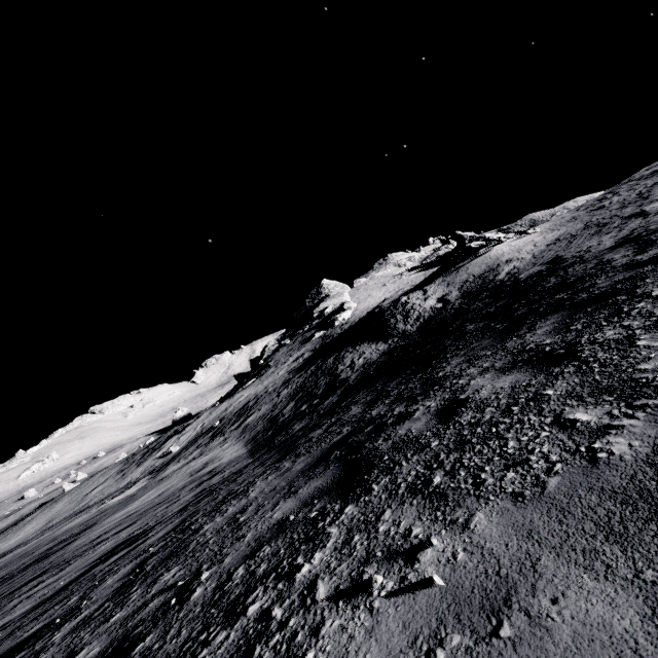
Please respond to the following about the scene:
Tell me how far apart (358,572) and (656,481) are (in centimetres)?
122

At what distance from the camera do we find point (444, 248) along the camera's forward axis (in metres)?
73.5

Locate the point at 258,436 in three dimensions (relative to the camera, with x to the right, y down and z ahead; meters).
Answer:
(-3.38, 5.16, 15.80)

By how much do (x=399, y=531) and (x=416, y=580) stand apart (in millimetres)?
363

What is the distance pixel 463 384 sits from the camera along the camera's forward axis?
13.2 ft

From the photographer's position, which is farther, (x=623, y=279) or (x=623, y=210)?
(x=623, y=210)

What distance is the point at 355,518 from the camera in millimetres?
2068

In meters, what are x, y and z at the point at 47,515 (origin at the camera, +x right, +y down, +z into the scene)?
(-25.00, 16.59, 29.25)

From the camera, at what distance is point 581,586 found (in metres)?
0.93

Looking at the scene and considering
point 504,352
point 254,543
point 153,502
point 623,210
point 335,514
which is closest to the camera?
point 335,514

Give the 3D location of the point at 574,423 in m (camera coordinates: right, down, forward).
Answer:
(1.32, 0.51, 1.78)

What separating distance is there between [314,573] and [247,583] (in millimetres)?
587

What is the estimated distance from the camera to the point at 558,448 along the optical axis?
1.62 meters

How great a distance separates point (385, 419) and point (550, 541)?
11.2 feet

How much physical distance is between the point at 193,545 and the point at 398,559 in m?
3.09

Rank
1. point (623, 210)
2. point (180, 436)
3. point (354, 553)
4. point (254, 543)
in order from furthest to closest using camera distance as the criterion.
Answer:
point (180, 436) → point (623, 210) → point (254, 543) → point (354, 553)

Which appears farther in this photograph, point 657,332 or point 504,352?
point 504,352

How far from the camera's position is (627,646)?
2.46ft

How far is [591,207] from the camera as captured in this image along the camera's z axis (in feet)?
69.8

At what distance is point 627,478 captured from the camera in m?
1.22

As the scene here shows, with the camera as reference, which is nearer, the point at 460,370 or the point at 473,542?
the point at 473,542

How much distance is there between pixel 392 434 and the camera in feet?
11.7

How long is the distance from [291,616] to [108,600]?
307cm
